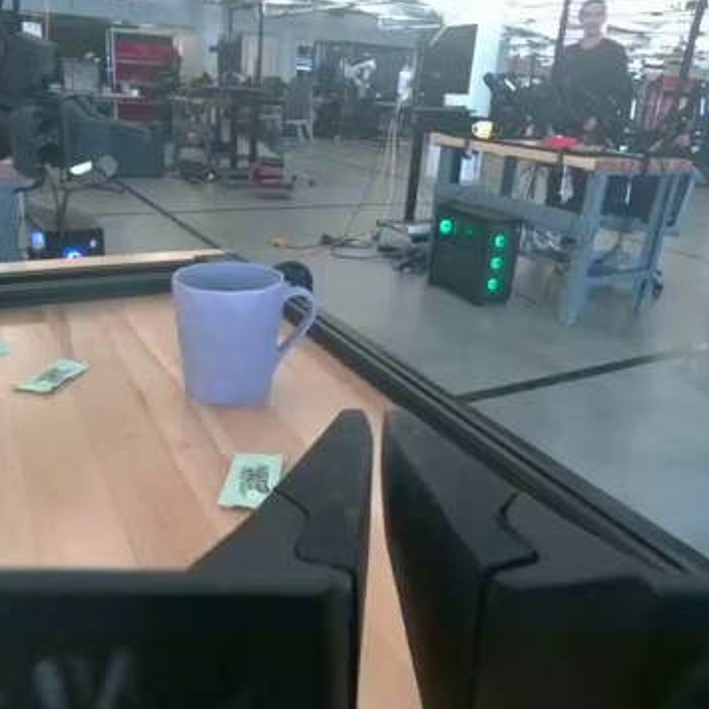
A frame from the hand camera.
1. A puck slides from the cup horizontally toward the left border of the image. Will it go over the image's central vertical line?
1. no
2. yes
1
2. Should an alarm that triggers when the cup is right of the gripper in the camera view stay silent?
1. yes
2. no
1
